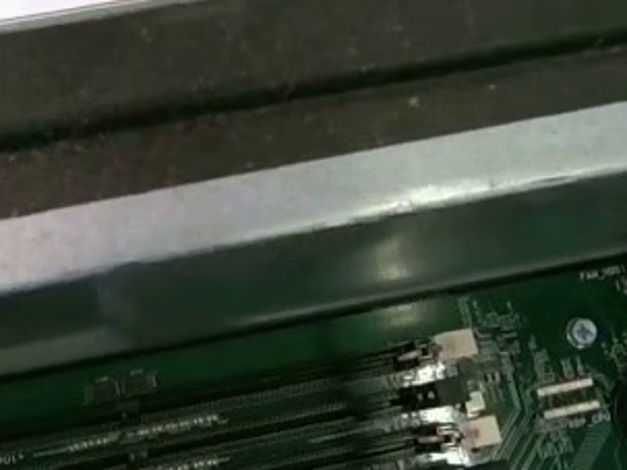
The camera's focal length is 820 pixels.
Prompt: The surface at [270, 334] nearer to the lens than the surface at [559, 73]?
A) Yes
B) No
Response: B

Prompt: How far away does the surface at [427, 1] sit from the point where this was shot?
A) 39 millimetres
B) 63 millimetres
Response: B

Prompt: Is the surface at [623, 38] nearer the camera than the surface at [116, 417] is?
A) Yes
B) No
Response: A

